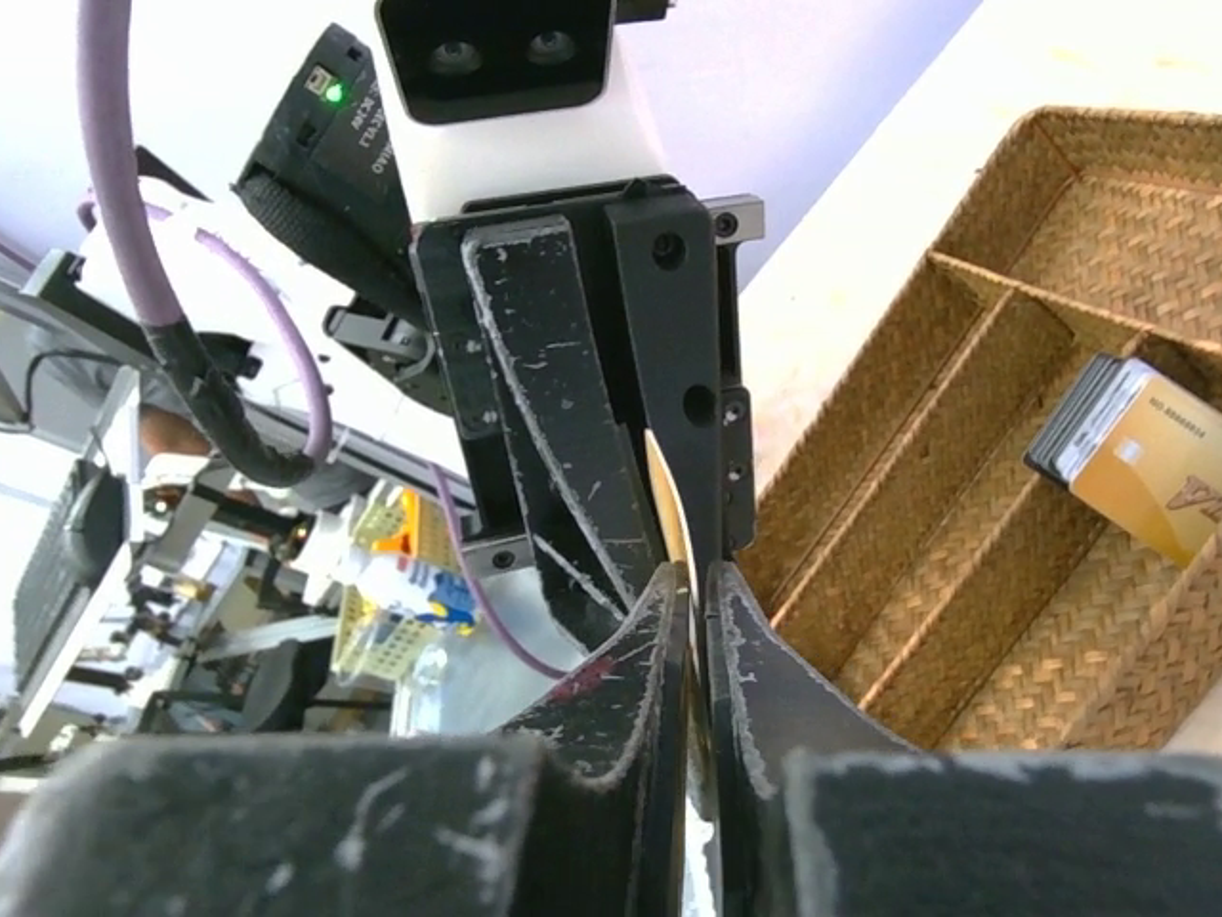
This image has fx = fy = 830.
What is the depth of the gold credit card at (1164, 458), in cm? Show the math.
Actual size ≈ 5.9 cm
Edge pixels: (1119, 526), (1202, 402)
Size in the image = √((1202 − 1119)² + (526 − 402)²) = 149 px
Distance from the camera = focal length × actual size / size in the image = 830 × 5.9 / 149 = 32.9 cm
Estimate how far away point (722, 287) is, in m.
0.200
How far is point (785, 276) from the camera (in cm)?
74.6
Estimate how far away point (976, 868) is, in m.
0.031
